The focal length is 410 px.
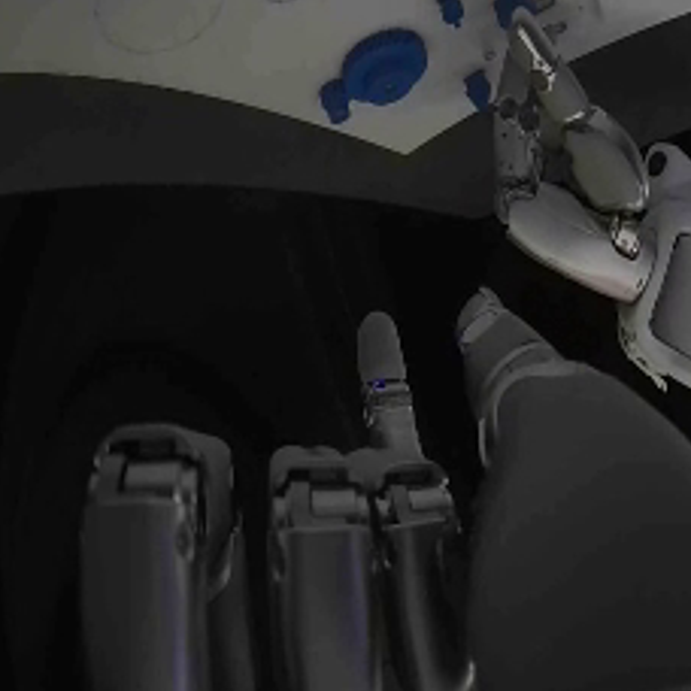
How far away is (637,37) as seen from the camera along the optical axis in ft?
0.900

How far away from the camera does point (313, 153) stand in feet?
1.282

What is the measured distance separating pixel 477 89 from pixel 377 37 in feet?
0.367

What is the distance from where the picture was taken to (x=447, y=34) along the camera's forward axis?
0.855 feet

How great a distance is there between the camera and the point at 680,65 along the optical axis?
318 mm

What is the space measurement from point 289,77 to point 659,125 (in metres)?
0.594

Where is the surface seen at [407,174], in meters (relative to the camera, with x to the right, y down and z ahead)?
(0.075, -0.183, 0.526)

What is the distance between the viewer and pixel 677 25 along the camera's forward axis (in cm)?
25.0

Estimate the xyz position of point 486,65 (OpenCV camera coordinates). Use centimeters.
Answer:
(10.5, -19.3, 30.3)

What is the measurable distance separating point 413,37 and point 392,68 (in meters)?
0.022

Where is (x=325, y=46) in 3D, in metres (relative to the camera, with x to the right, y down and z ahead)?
(-0.022, -0.155, 0.248)

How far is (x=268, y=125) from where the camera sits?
0.320 meters

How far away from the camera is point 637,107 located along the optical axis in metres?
0.429

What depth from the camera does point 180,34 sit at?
7.84 inches

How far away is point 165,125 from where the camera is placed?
0.270 m
